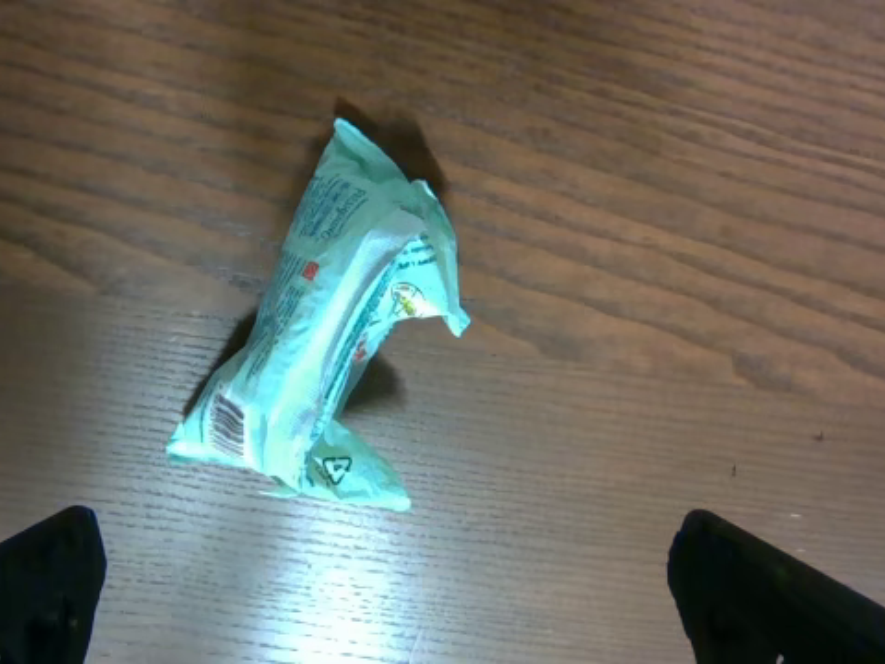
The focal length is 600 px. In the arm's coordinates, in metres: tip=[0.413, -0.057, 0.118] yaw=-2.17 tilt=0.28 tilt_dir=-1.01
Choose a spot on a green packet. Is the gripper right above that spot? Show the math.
Green packet: pixel (364, 277)
Spot straight below the gripper: (347, 394)
Offset right in the picture ≈ 0.004 m
Offset up in the picture ≈ 0.034 m
Picture right, in the arm's axes = (cos(yaw), sin(yaw)) = (cos(-2.17), sin(-2.17)) = (-0.564, -0.826)
Picture up, in the arm's axes = (-sin(yaw), cos(yaw)) = (0.826, -0.564)
Move = offset right × picture right + offset up × picture up = 0.004 × (-0.564, -0.826) + 0.034 × (0.826, -0.564) = (0.026, -0.022) m
Goal = tip + move = (0.413, -0.057) + (0.026, -0.022) = (0.439, -0.079) m
Distance to move = √(0.026² + (-0.022)²) = 0.034 m
Lined up (within 0.02 m)? 0.034 ≥ 0.02, so no
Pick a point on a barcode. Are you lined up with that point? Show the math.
Barcode: pixel (224, 414)
Spot straight below the gripper: (347, 394)
Offset right in the picture ≈ -0.038 m
Offset up in the picture ≈ -0.009 m
Picture right, in the arm's axes = (cos(yaw), sin(yaw)) = (cos(-2.17), sin(-2.17)) = (-0.564, -0.826)
Picture up, in the arm's axes = (-sin(yaw), cos(yaw)) = (0.826, -0.564)
Move = offset right × picture right + offset up × picture up = -0.038 × (-0.564, -0.826) + (-0.009) × (0.826, -0.564) = (0.014, 0.036) m
Goal = tip + move = (0.413, -0.057) + (0.014, 0.036) = (0.427, -0.021) m
Distance to move = √(0.014² + 0.036²) = 0.039 m
Lined up (within 0.02 m)? 0.039 ≥ 0.02, so no
